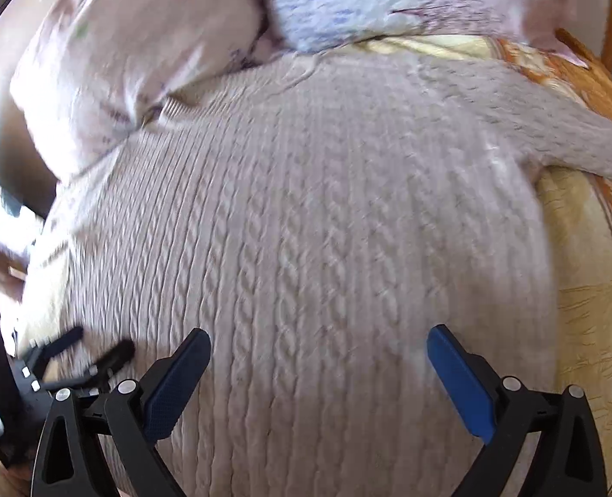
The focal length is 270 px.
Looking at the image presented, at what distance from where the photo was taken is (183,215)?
0.21m

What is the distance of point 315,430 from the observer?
4.70 inches

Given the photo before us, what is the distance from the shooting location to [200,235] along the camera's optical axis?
7.72 inches

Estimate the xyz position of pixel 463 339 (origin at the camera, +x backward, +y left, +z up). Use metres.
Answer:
(-0.118, -0.083, -0.048)

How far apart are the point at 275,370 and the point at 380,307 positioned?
69mm

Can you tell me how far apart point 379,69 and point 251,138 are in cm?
14.8

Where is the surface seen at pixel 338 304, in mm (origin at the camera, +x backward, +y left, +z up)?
(-147, -18, -32)

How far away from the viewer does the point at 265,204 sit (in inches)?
7.43

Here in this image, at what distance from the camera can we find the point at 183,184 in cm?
23.1

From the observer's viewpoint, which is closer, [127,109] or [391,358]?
[391,358]

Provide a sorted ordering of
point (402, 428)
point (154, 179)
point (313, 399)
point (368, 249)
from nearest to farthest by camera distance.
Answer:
point (402, 428) < point (313, 399) < point (368, 249) < point (154, 179)

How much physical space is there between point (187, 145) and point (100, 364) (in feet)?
0.76

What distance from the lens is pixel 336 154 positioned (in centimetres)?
18.7

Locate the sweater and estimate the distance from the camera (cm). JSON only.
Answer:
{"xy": [319, 231], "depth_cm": 16.6}

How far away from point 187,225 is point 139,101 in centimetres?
22.7

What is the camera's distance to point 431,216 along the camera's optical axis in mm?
147

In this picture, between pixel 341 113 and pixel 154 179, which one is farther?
pixel 154 179

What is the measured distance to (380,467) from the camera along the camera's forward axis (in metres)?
0.10
